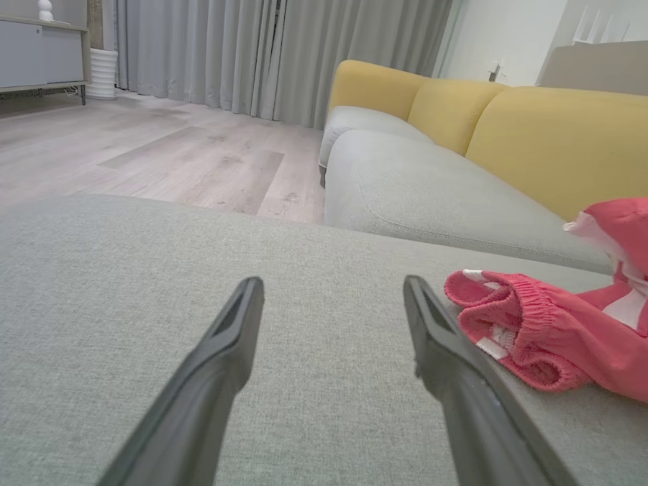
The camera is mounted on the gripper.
1. Is the surface at column 354, row 87 further back in the scene than the surface at column 317, row 304? Reply YES or NO.
YES
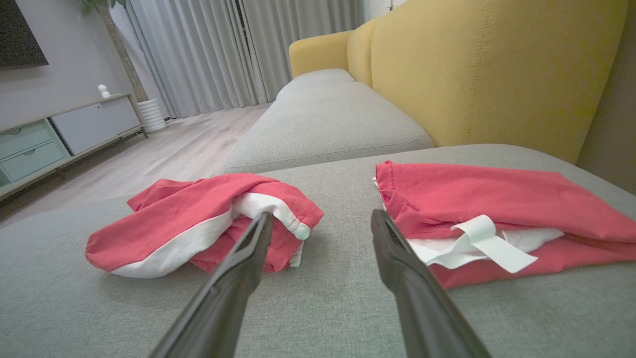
2. Is the surface at column 440, row 35 further back in the scene than the surface at column 206, row 156? Reply YES or NO.
NO
